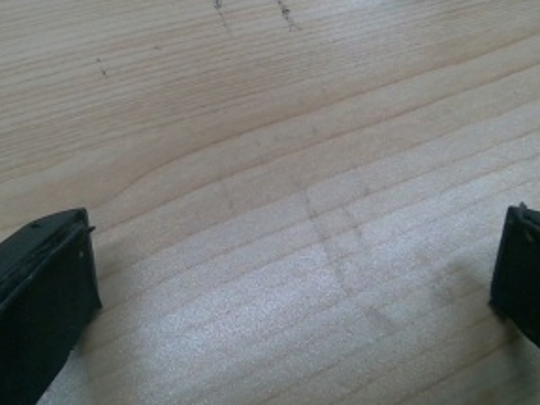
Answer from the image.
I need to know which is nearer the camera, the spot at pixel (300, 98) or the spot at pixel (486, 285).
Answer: I'd say the spot at pixel (486, 285).
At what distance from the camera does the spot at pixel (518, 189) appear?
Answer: The depth is 122 millimeters.
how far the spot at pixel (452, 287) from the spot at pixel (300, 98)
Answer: approx 72 millimeters
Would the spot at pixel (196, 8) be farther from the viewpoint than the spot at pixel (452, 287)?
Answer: yep
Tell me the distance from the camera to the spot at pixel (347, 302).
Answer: Roughly 107 millimeters.
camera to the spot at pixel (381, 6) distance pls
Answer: 152 millimeters, roughly.
